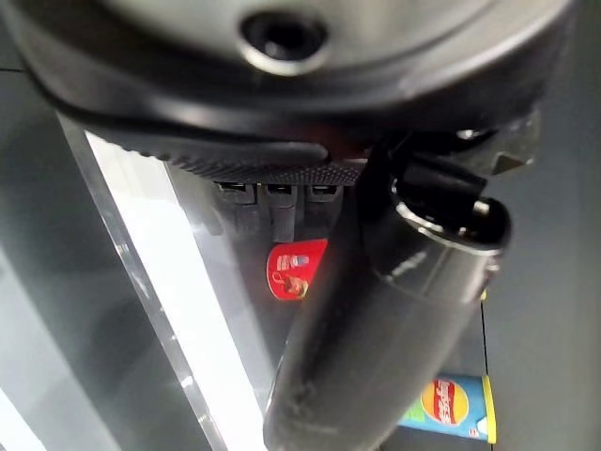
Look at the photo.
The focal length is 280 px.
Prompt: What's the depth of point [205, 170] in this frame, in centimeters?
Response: It's about 7.6 cm away.

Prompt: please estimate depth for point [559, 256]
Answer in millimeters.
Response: About 336 mm.

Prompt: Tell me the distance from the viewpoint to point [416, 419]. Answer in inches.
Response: Roughly 12.3 in.

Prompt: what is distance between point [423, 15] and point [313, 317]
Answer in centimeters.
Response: Estimated: 6.2 cm.

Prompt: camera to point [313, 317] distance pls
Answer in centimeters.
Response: Close to 7.1 cm.

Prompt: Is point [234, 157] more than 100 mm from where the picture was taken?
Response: No

